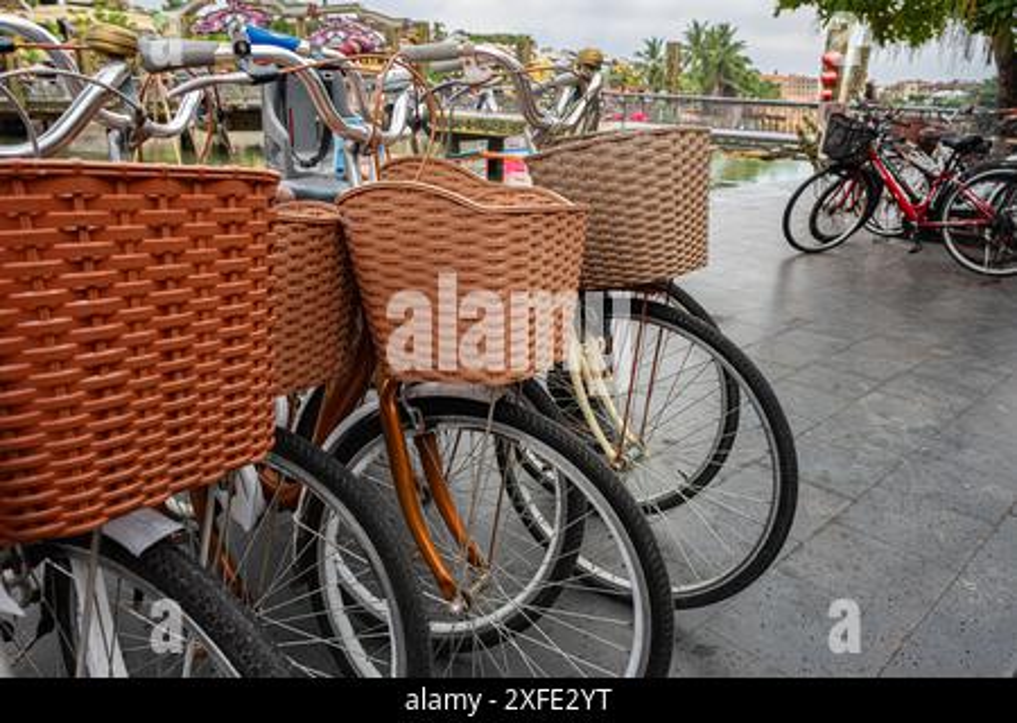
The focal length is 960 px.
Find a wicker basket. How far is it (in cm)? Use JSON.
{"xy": [459, 267], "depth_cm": 134.2}
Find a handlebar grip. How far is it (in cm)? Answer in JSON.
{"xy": [177, 53], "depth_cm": 133.2}
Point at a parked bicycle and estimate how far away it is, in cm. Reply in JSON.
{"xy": [656, 362], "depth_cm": 199.9}
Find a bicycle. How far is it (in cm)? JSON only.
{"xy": [446, 482], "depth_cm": 165.8}
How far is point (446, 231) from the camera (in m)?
1.334
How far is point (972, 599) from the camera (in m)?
1.980
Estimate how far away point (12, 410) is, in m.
0.998
